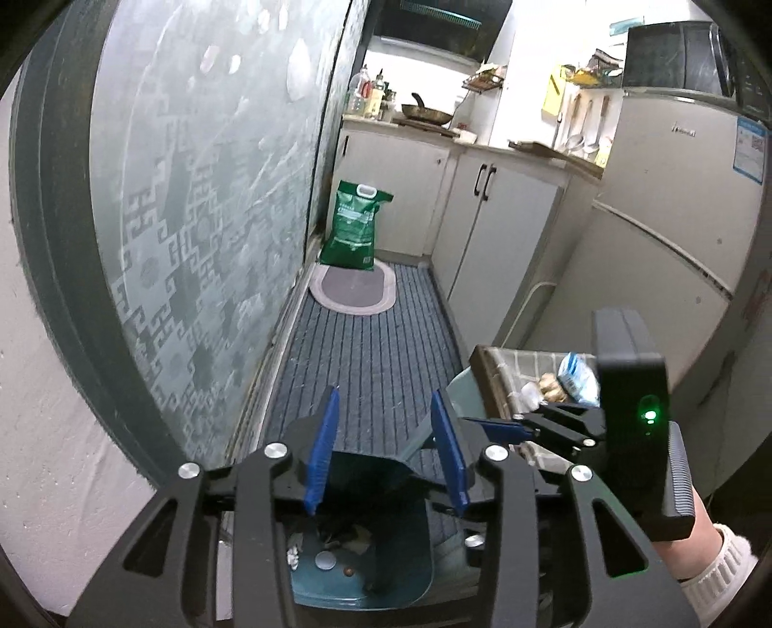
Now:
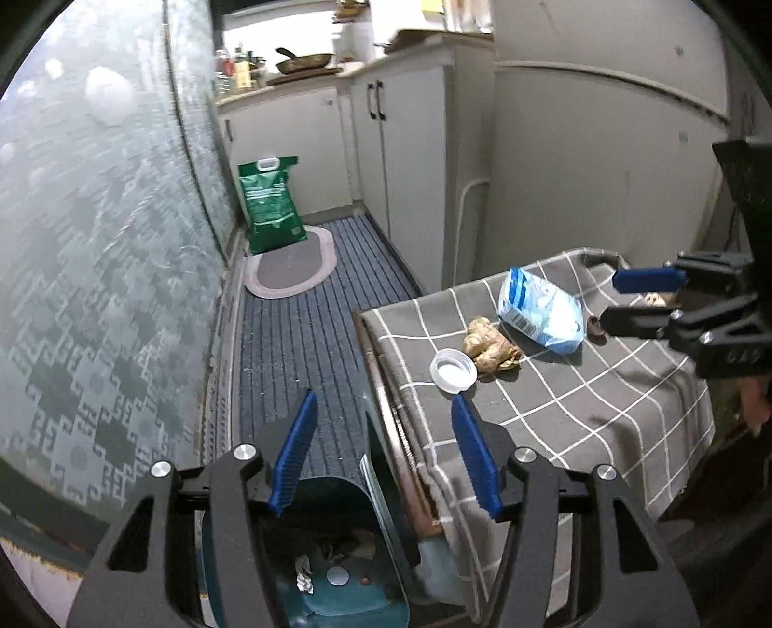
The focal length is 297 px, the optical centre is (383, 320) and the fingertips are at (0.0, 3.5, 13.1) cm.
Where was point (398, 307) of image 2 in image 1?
[504, 353]
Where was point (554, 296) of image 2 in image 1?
[589, 376]
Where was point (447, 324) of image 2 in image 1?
[527, 371]
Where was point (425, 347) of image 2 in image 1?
[517, 379]
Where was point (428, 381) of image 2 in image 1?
[521, 397]
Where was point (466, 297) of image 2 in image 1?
[542, 360]
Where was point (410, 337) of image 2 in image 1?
[511, 371]
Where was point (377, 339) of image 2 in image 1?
[496, 365]
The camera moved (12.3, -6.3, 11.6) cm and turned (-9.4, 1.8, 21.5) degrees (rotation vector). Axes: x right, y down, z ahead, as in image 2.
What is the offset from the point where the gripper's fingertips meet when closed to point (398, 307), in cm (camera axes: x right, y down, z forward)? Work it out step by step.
Same point in image 1: (504, 353)
Lens distortion: too large to triangulate
Depth: about 23.0 cm
Right of the camera = (x - centre x) * depth / focal length = (398 - 383) * 23.0 / 297 = 1.2 cm
Down from the camera = (y - centre y) * depth / focal length = (307 - 320) * 23.0 / 297 = -1.0 cm
Offset = (right, down, depth) - fingertips = (1.2, -1.0, 23.0) - (0.0, 3.5, 13.1) = (1.2, -4.5, 9.9) cm
If I closed now, would that point be between the fingertips? no
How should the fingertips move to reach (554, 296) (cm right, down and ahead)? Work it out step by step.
Same point in image 1: (589, 376)
Lens distortion: too large to triangulate
Depth: about 21.3 cm
Right of the camera: about 14.0 cm
Down from the camera: about -1.9 cm
Offset = (right, down, depth) - fingertips = (14.0, -1.9, 21.3) - (0.0, 3.5, 13.1) = (14.0, -5.4, 8.2) cm
If I closed now, would that point be between the fingertips? no
